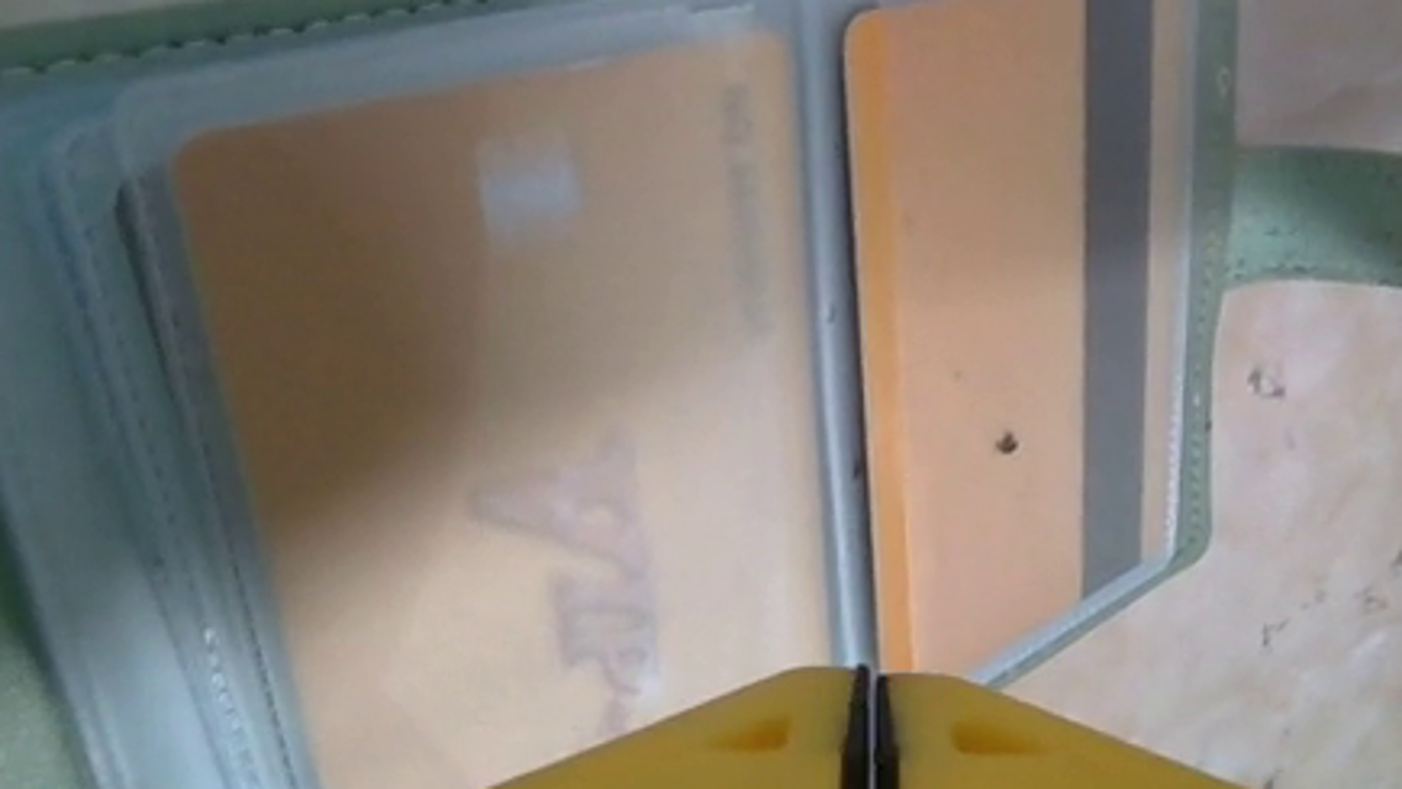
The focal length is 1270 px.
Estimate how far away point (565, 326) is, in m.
0.120
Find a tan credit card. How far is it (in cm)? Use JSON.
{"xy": [504, 304], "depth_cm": 11.5}
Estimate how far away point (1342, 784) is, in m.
0.269
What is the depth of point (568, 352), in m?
0.120
